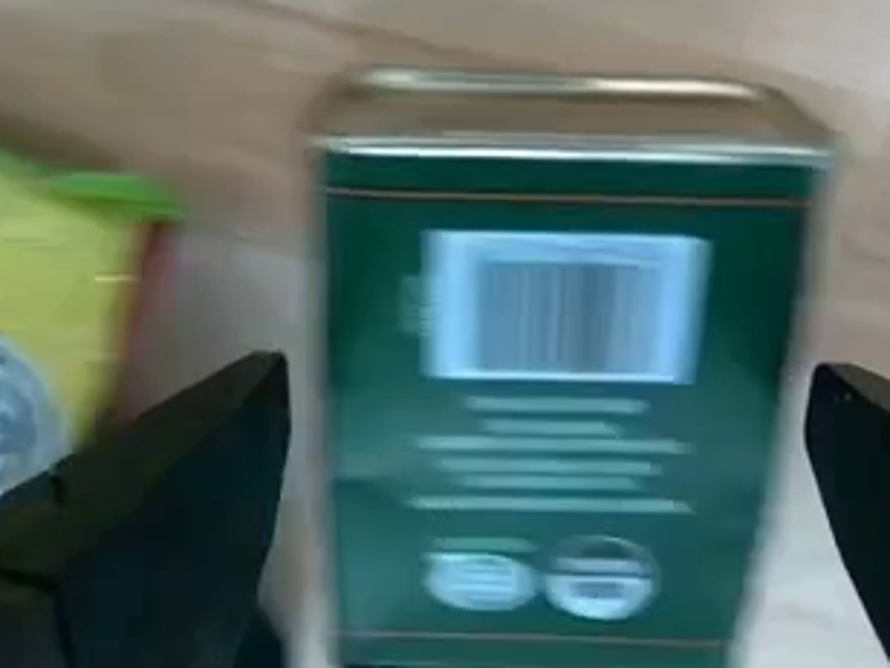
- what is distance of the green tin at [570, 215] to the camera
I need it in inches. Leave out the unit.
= 4.2
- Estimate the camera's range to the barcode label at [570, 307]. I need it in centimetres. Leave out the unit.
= 11.1
